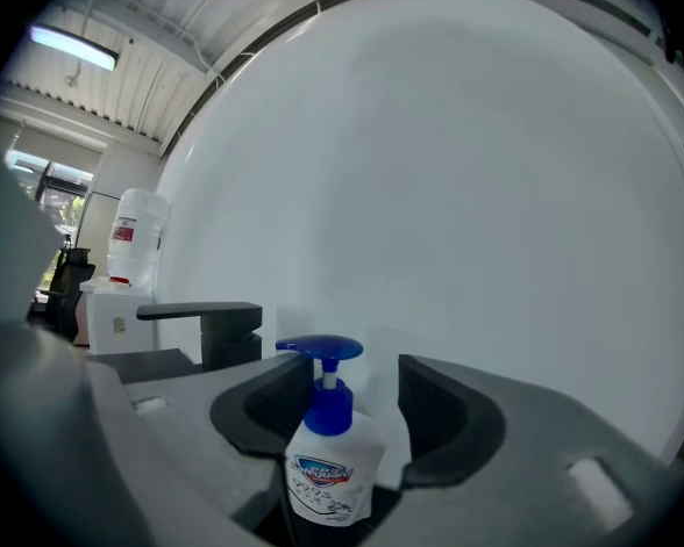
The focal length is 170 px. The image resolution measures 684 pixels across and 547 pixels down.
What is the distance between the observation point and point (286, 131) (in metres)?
0.22

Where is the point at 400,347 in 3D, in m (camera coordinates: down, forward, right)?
(0.057, 0.122, 0.044)

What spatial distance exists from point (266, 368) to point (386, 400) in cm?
10.2

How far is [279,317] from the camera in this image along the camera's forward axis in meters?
0.18

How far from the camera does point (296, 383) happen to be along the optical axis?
87mm

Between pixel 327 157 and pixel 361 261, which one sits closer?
pixel 361 261

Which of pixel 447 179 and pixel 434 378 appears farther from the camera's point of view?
pixel 447 179

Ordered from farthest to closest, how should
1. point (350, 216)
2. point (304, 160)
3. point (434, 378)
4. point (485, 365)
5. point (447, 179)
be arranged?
1. point (304, 160)
2. point (350, 216)
3. point (447, 179)
4. point (485, 365)
5. point (434, 378)

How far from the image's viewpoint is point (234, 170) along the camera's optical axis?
0.29m

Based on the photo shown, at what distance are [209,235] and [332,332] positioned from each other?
0.32m

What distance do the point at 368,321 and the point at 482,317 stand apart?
0.277ft

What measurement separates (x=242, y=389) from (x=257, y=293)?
0.16 m

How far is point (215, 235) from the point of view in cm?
28.8

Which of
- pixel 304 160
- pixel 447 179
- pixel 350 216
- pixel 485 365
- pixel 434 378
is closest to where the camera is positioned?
pixel 434 378

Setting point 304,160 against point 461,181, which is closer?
point 461,181

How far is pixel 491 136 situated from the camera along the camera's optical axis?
0.09m

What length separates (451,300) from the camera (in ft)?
0.36

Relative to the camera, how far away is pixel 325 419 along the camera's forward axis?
100 mm

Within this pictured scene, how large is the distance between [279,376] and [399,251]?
113mm

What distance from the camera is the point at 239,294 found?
0.23 metres

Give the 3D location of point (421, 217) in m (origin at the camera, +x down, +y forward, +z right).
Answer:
(-0.043, 0.123, 0.062)

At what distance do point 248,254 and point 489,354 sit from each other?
0.907 feet

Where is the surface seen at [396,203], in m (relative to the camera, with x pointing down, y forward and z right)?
(-0.058, 0.134, 0.045)
